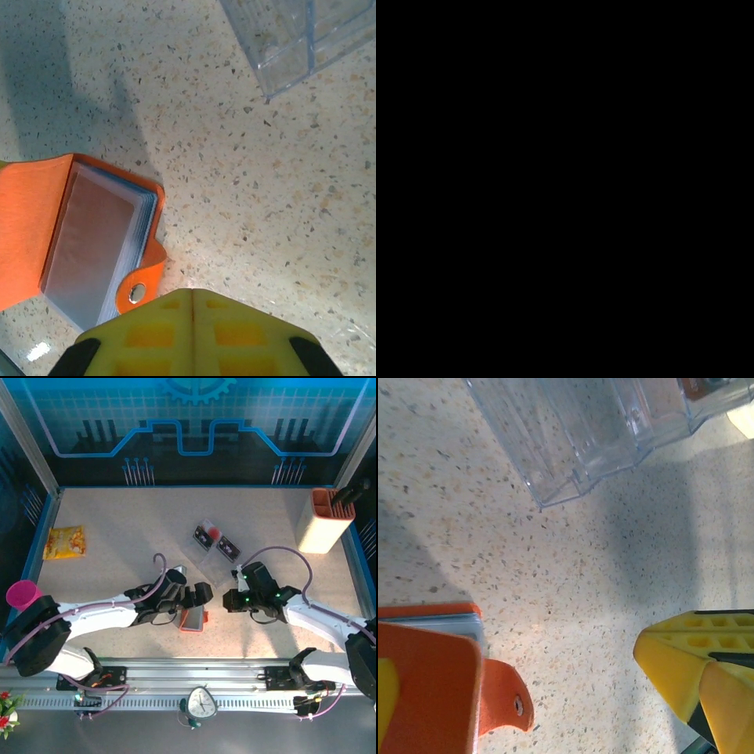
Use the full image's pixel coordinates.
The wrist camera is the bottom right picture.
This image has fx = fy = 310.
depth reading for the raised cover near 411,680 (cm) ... 8.6
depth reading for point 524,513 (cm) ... 18.1
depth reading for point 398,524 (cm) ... 13.2
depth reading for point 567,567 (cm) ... 20.7
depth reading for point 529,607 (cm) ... 18.5
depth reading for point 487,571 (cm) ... 16.4
